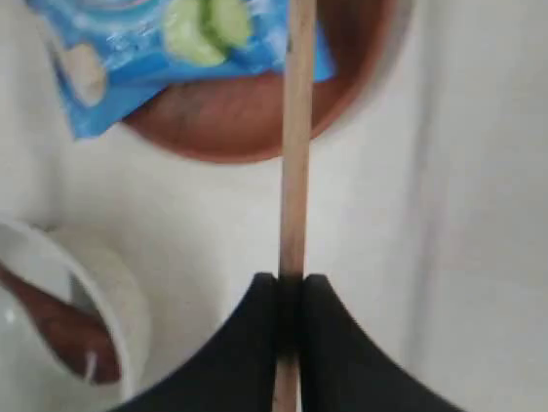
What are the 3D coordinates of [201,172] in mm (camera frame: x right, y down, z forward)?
(-34, -16, 223)

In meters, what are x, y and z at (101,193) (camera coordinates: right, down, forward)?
(-0.087, -0.006, 0.245)

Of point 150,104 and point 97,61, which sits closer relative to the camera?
point 97,61

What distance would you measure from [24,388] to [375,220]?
0.708ft

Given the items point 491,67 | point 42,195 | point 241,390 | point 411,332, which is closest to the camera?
point 241,390

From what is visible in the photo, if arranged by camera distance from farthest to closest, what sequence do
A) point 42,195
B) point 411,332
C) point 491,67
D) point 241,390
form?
point 42,195 → point 411,332 → point 491,67 → point 241,390

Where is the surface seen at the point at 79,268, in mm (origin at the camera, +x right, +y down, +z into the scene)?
(-80, 26, 200)

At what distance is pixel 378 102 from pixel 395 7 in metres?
0.035

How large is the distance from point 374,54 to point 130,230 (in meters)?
0.147

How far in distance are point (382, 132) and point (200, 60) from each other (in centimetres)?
7.6

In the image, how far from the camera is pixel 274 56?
0.510 feet

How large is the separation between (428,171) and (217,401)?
0.146m

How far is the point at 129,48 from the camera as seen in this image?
6.80 inches

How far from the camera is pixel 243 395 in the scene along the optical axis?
67 millimetres

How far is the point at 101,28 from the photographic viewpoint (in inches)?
6.77

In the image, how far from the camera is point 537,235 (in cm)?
18.0

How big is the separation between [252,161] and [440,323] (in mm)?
102

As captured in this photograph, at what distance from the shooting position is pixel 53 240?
205 millimetres

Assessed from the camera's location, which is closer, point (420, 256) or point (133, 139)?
point (420, 256)

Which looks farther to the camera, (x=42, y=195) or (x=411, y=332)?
(x=42, y=195)

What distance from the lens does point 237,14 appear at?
155 mm

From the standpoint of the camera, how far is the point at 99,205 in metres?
0.248

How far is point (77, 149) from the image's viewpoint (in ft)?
0.800
